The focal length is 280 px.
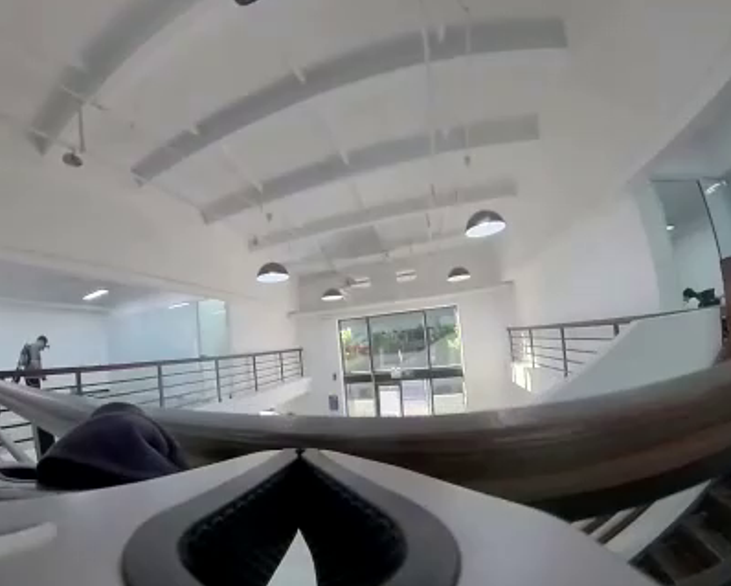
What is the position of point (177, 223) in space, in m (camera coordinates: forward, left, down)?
(3.640, 2.798, -1.151)

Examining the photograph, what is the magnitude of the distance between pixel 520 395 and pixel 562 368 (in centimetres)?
258.7

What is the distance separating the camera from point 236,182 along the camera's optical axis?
3.551 meters

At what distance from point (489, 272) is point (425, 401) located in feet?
10.947

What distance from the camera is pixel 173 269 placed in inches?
137.92

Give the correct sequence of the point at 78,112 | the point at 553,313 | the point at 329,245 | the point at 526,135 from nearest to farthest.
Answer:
the point at 78,112
the point at 526,135
the point at 553,313
the point at 329,245

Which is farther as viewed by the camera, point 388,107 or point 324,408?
point 324,408

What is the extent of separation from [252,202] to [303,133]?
1381 millimetres

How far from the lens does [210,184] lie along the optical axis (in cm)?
344.6

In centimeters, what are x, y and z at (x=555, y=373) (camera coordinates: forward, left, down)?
(402.1, -299.8, 115.6)

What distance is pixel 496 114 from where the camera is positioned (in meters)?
3.020

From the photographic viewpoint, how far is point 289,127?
283.7 cm

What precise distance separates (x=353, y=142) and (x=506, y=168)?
7.451 ft

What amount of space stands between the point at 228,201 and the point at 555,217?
458.8 centimetres

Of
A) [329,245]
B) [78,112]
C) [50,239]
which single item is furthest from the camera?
[329,245]

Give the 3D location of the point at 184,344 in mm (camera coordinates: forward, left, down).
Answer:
(4412, 3315, 907)

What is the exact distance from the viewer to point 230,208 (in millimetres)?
3893

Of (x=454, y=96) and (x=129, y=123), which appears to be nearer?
(x=129, y=123)

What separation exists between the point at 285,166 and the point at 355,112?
46.33 inches

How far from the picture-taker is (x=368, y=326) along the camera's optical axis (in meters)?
6.892

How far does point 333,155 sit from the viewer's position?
3.476 m

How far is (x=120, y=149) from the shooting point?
7.493 feet

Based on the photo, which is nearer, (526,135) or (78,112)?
(78,112)
